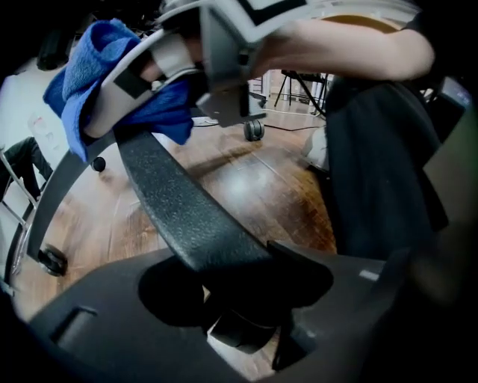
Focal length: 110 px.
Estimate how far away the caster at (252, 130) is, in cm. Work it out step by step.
True span ≈ 5.8 cm
Edge pixels: (244, 130), (264, 130)
Apparent span = 264 − 244 = 20 px
Distance = focal length × true span / apparent span = 110 × 5.8 / 20 = 31.9 cm
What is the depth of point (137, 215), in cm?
15.4
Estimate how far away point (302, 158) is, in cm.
26.8
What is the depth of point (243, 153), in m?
0.279
